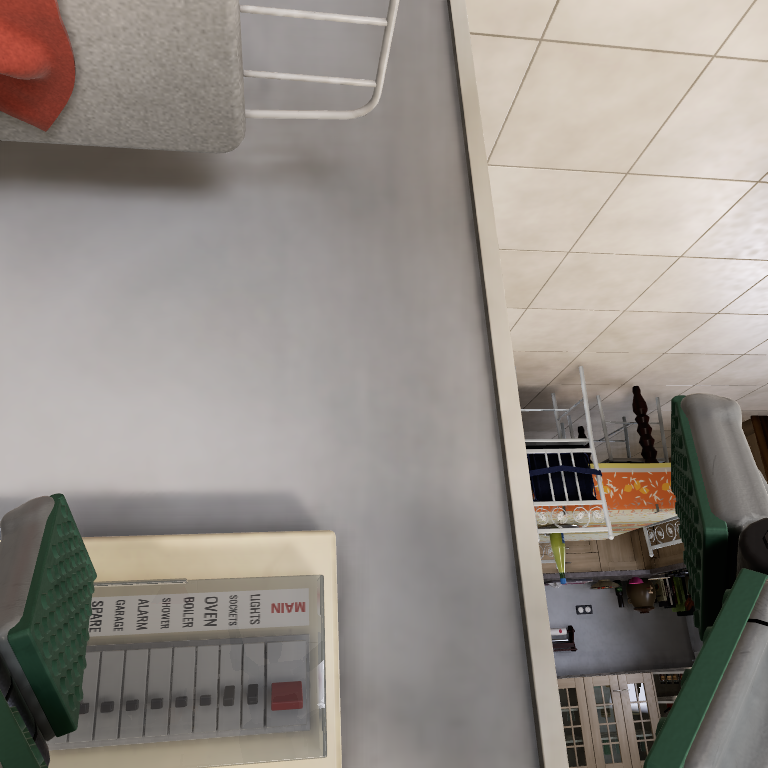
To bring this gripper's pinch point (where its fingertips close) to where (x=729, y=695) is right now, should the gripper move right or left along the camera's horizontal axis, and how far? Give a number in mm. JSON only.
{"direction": "right", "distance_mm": 44}

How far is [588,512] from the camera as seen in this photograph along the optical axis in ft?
11.488

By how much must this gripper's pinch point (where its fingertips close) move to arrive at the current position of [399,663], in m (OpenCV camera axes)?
(0.018, 0.240, 0.472)

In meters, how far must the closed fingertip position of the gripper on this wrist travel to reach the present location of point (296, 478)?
0.534

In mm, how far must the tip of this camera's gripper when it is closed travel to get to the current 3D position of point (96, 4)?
522

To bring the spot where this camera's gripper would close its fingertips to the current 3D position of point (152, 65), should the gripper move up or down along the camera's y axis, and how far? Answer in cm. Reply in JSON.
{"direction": "up", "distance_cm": 29.6}

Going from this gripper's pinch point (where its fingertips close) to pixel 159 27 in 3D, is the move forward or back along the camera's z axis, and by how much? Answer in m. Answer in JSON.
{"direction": "forward", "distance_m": 0.375}

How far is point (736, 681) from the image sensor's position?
0.080 meters

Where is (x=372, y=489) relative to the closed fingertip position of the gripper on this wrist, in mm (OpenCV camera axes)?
(-9, 84, 530)

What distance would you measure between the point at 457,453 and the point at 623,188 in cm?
177.8

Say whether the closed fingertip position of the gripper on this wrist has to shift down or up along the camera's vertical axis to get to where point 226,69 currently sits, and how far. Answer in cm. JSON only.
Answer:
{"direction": "up", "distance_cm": 29.6}

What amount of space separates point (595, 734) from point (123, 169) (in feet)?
19.931

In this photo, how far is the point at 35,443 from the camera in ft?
2.138

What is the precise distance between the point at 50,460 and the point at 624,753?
6.164 meters

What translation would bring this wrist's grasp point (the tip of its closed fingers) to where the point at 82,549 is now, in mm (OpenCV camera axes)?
(-68, 15, 1)

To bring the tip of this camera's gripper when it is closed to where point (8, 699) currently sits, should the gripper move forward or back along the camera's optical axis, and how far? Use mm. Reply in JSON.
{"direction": "back", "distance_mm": 50}

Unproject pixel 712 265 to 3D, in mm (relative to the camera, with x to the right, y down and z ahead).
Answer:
(1324, -478, 2679)

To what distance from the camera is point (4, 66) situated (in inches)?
20.61

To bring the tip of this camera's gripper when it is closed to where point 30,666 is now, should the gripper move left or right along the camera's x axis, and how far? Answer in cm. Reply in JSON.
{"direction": "left", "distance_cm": 5.7}

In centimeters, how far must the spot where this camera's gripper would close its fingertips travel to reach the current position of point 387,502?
53.6
